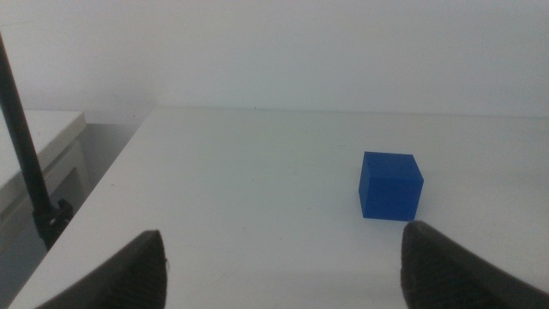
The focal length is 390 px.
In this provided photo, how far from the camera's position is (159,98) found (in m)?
0.622

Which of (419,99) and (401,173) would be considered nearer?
(401,173)

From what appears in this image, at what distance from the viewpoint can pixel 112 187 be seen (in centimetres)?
43.8

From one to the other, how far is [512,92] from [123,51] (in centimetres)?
59.9

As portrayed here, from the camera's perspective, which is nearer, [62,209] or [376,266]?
[376,266]

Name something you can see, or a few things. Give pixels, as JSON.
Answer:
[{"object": "black cable", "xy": [26, 163]}]

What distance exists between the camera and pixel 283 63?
588mm

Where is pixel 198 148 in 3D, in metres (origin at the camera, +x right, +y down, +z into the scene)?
(-0.101, -0.008, 0.519)

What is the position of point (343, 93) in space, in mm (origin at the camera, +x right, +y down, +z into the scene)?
(109, -95, 611)

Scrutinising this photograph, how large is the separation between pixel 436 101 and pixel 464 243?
0.311m

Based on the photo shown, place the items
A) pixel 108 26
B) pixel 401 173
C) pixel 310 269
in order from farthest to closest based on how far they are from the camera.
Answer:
1. pixel 108 26
2. pixel 401 173
3. pixel 310 269

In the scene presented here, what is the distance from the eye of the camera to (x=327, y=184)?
0.448 m

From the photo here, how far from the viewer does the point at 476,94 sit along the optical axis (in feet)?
2.004

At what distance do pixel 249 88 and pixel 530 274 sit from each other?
43.1cm

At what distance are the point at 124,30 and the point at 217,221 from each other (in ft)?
1.142

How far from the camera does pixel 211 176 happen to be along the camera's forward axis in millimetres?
460

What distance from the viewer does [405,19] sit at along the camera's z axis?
1.831 ft

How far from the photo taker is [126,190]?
0.432 metres
